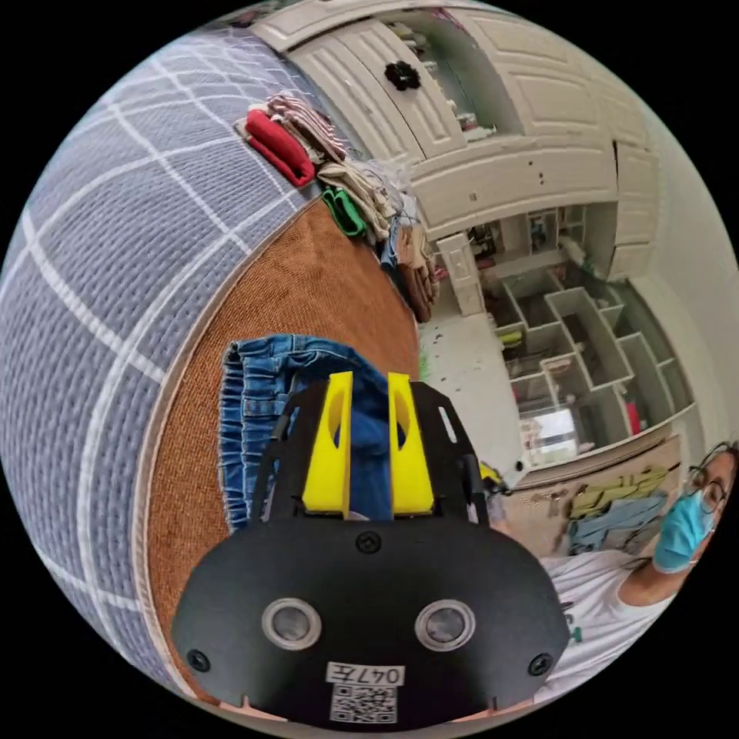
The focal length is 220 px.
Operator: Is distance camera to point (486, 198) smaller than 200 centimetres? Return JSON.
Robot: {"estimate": true}
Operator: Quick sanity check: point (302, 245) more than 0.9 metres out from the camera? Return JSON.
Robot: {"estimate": false}
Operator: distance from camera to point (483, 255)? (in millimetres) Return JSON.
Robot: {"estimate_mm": 2066}
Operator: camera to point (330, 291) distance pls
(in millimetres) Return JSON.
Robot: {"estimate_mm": 451}
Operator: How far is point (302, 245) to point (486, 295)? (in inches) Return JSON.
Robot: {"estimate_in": 98.6}
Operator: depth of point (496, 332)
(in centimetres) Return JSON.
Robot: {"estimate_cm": 193.7}
